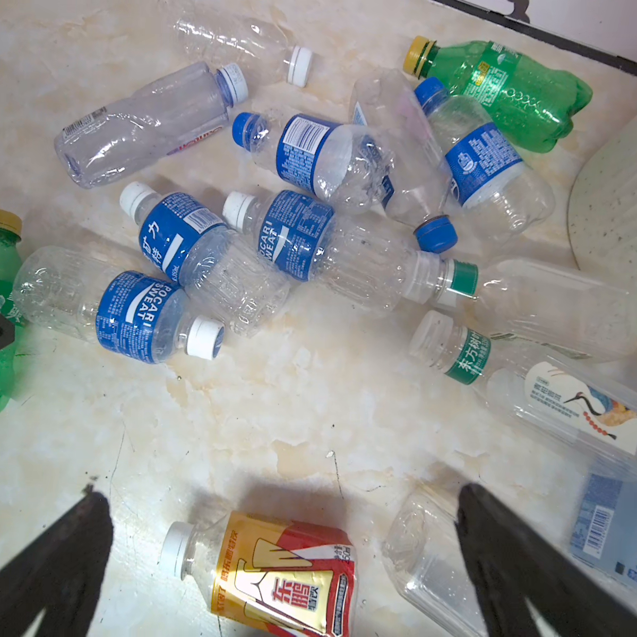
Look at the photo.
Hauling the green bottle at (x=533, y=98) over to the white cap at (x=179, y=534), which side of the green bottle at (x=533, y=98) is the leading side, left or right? left
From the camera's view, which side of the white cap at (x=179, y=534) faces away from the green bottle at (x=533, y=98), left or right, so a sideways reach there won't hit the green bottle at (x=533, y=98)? left
